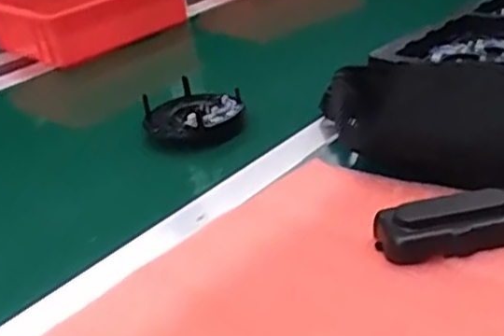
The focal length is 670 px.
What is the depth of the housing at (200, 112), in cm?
68.8
